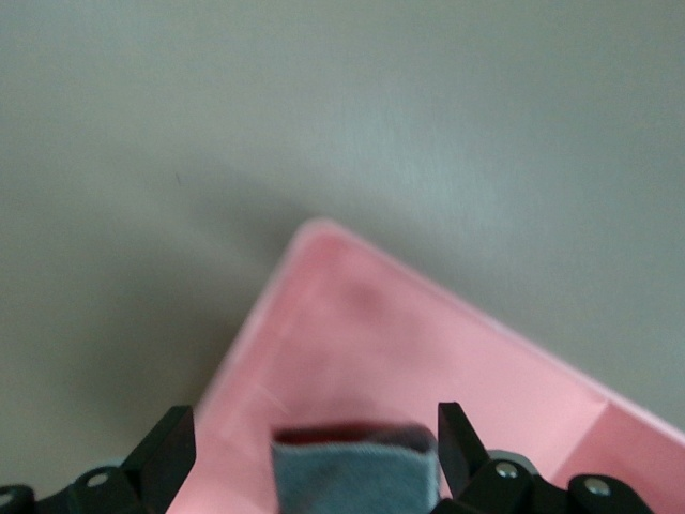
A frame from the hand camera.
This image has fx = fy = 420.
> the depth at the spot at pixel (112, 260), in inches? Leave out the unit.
12
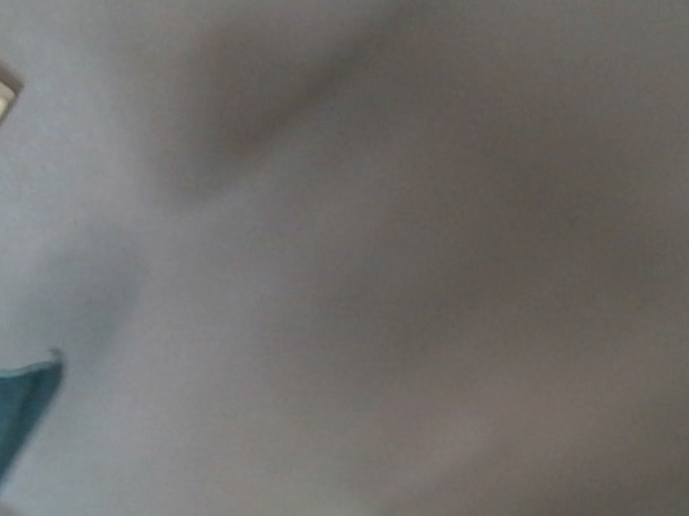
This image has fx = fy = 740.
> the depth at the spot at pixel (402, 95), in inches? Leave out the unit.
20
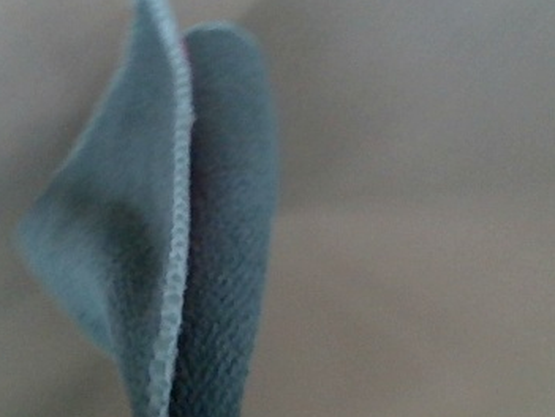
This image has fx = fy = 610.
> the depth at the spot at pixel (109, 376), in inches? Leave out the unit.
12
